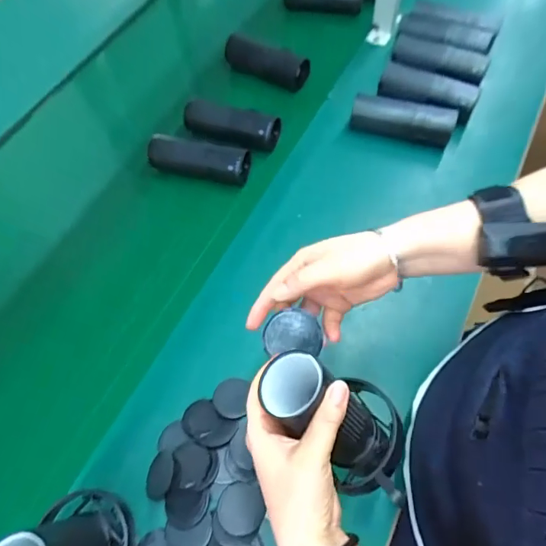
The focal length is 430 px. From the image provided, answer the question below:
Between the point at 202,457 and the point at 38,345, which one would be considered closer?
the point at 202,457

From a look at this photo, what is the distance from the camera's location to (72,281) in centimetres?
71.2

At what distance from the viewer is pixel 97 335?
706 mm

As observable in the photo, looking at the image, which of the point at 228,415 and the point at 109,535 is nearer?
the point at 109,535

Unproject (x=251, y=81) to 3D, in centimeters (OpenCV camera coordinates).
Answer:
(-4.4, -38.7, 86.9)

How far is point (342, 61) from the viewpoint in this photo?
1.001 meters

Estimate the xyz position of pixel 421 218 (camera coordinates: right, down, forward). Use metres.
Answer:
(0.129, -0.047, 0.373)

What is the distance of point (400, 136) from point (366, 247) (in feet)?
1.429

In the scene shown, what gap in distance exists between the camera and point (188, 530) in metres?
0.479

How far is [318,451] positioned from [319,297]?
141mm

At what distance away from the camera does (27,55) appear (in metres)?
1.693

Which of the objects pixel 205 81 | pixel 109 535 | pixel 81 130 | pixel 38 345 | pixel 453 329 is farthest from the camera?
pixel 81 130

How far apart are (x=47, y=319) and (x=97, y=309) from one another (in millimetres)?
74

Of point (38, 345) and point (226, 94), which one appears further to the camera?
point (226, 94)

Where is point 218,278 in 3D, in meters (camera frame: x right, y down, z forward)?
(-0.094, 0.010, 0.746)

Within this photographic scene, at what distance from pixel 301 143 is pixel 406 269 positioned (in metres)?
0.414

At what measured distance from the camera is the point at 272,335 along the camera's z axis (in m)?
0.376

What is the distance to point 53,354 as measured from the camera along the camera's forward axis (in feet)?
2.223

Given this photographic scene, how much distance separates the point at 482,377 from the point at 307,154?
1.601 ft

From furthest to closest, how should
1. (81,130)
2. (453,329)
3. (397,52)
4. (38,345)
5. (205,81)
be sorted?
(81,130) → (205,81) → (397,52) → (38,345) → (453,329)

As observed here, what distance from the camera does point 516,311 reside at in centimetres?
48.0

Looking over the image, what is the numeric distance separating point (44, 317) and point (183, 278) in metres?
0.226

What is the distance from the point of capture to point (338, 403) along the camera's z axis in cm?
30.2
